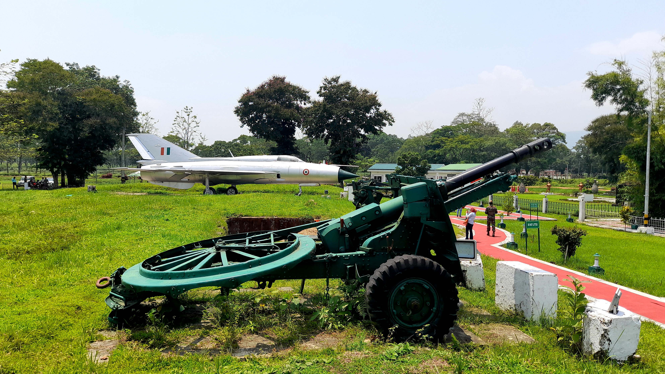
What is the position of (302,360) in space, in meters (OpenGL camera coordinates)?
(-0.29, -1.72, -3.74)

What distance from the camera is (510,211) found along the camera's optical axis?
2137cm

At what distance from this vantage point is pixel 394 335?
4.27 m

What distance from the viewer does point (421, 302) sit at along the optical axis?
14.3 feet

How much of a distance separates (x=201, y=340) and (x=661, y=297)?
29.6 ft

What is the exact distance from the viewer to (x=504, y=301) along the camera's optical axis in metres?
5.74

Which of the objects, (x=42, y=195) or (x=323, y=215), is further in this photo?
(x=42, y=195)

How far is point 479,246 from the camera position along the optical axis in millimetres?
13591

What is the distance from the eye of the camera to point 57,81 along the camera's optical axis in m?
33.9

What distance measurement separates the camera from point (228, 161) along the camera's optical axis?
24416mm

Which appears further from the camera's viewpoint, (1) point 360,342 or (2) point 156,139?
(2) point 156,139

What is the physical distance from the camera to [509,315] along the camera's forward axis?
548cm

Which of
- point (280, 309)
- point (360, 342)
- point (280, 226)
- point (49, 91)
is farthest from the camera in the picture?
point (49, 91)

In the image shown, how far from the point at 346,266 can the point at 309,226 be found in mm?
1110

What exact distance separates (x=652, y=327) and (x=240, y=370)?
20.4 feet

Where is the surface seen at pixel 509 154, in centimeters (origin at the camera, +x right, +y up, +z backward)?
(249, 45, -530)

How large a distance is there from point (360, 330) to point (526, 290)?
2508mm

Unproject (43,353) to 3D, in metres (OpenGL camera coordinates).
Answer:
(-2.86, -1.65, -3.73)

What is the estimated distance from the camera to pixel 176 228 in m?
10.4

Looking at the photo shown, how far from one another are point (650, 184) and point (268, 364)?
26806mm

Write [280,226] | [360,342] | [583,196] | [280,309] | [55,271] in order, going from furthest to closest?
[583,196]
[280,226]
[55,271]
[280,309]
[360,342]

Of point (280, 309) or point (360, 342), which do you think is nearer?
point (360, 342)

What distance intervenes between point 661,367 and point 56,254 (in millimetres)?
9520
